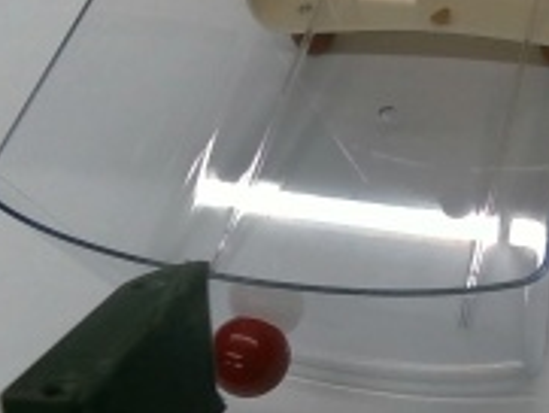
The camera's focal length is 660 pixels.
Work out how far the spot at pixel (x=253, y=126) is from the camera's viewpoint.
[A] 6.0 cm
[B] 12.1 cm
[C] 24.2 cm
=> [C] 24.2 cm
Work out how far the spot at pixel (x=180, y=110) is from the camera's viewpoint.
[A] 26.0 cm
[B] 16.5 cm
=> [A] 26.0 cm
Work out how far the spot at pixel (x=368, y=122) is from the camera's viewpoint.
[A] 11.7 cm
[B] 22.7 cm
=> [B] 22.7 cm
